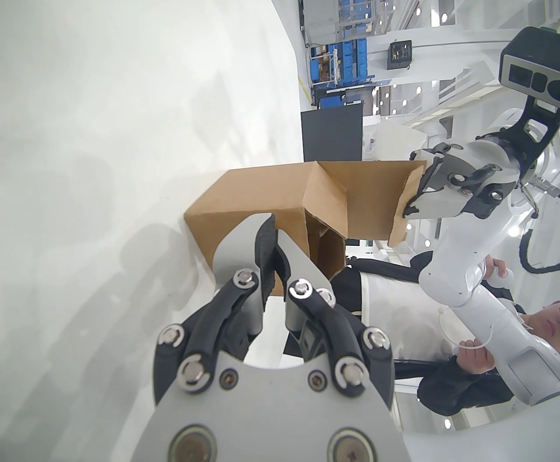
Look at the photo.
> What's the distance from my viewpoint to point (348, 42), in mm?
~5335 mm.
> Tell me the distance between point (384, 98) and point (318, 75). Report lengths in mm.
~2156 mm.
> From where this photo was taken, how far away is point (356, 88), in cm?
~623.1 cm.
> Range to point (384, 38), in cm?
~516.9 cm.
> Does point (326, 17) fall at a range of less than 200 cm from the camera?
No.
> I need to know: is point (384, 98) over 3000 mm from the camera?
Yes.
